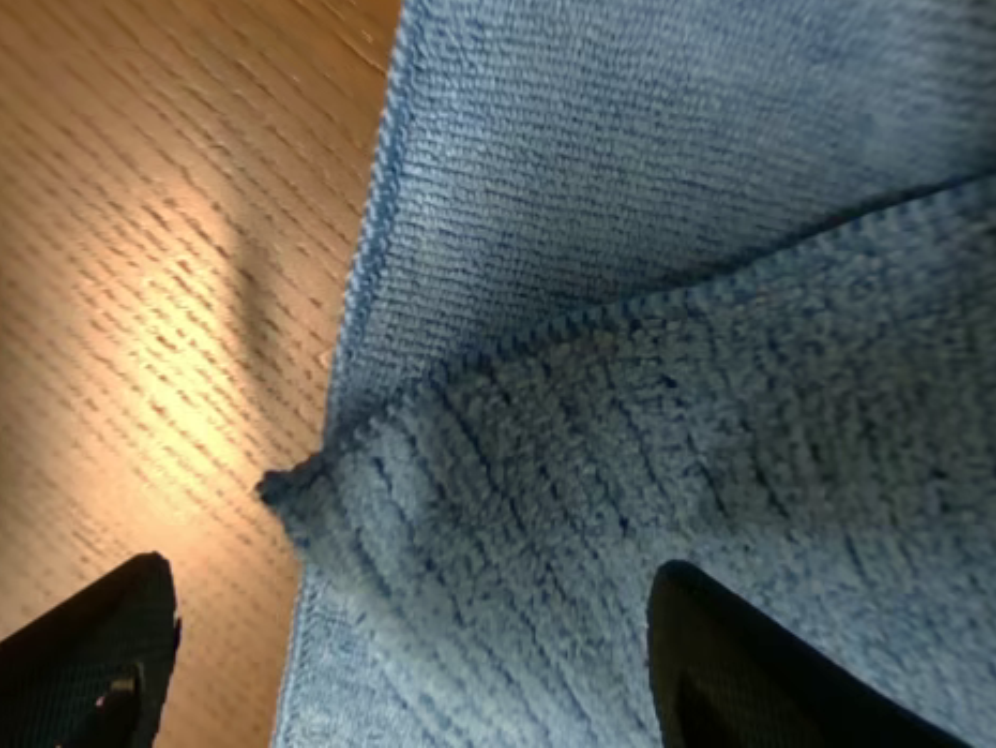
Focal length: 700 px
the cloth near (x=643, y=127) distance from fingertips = 7.6 centimeters
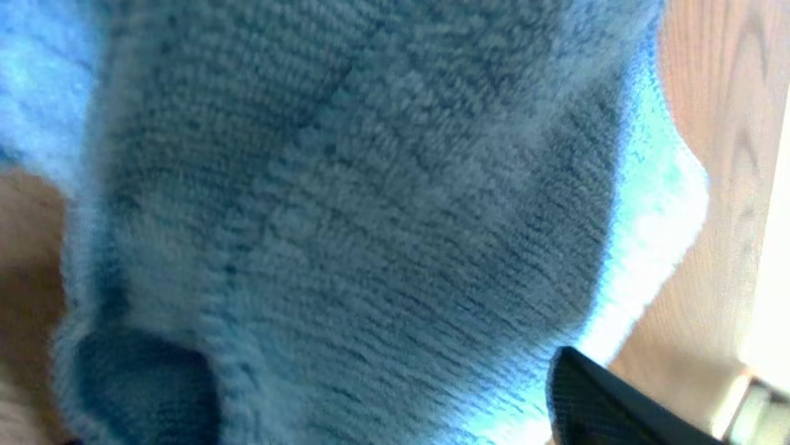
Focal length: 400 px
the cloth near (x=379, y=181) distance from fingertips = 4.4 centimeters
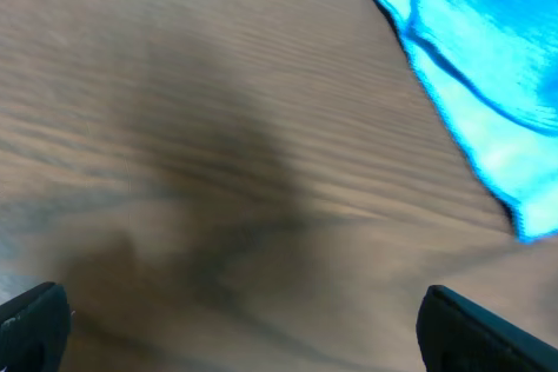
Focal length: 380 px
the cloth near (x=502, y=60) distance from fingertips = 28.2 centimeters
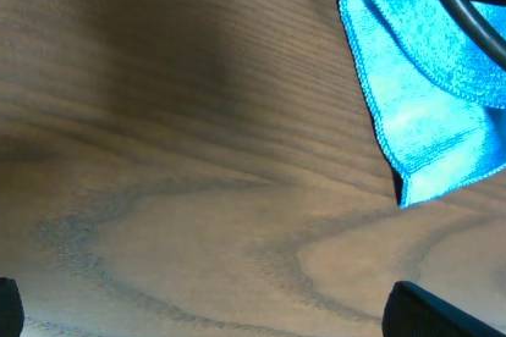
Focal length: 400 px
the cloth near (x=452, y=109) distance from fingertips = 24.7 centimeters
